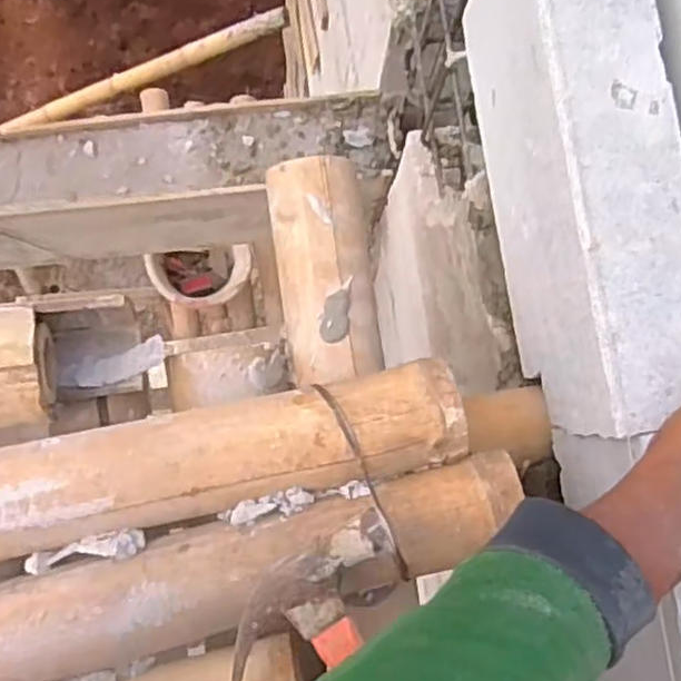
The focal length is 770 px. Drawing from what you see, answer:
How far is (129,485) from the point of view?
45.0 centimetres

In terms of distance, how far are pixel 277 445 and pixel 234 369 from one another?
88 mm

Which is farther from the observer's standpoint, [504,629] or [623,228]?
[623,228]

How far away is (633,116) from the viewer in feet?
1.460

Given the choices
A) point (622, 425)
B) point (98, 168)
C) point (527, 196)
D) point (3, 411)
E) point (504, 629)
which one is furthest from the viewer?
point (98, 168)

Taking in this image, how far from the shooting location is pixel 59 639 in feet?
1.434

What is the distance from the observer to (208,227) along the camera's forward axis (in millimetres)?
1247

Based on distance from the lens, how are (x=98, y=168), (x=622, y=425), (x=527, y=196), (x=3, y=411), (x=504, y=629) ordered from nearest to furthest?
(x=504, y=629), (x=622, y=425), (x=3, y=411), (x=527, y=196), (x=98, y=168)

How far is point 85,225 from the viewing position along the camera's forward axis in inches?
46.04

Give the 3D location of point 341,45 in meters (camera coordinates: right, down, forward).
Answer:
(0.003, -0.528, 1.395)

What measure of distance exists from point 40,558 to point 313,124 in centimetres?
79.5

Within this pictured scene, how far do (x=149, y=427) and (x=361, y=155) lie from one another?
0.737 meters

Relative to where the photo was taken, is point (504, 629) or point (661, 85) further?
point (661, 85)

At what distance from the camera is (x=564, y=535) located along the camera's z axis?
0.338 m

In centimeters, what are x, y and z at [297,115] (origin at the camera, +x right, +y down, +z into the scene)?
(-5.9, -32.3, 112.2)

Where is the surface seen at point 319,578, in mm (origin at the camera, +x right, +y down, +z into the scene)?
(-10, 126, 408)

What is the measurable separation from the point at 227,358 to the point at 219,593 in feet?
0.511

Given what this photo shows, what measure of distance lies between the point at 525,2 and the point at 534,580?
34.6cm

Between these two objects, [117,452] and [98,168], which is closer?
[117,452]

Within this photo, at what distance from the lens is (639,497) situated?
0.360 m

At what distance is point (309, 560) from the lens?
1.345 feet

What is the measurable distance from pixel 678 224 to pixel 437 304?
441 mm

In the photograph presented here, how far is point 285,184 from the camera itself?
0.553 metres
